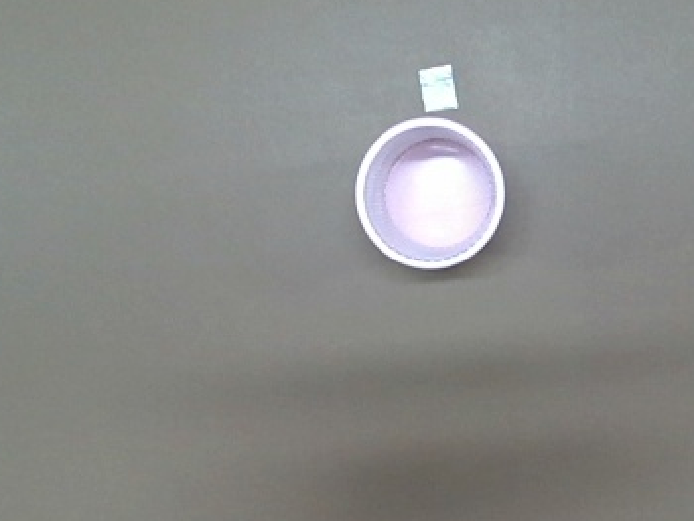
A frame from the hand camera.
how far the pink cup at pixel (430, 194) from point (215, 26)
Give it in centimetres. A rough figure will do.
Answer:
19
In this picture, how far from the camera is the small paper scrap at pixel (438, 87), in centimetres? A rough figure will do.
Answer:
55
The small paper scrap at pixel (438, 87) and point (306, 289): distance, in centimetres? A rough figure will do.
Answer:
17
Depth reading at point (306, 289), in centimetres? A rough figure will do.
Answer:
58
From where this photo was taken, how far away is point (215, 26), in centimetres? A rough figure will do.
Answer:
57
Find the depth of the pink cup at pixel (430, 194). Give it in centimetres. A rough figure will do.
Answer:
54
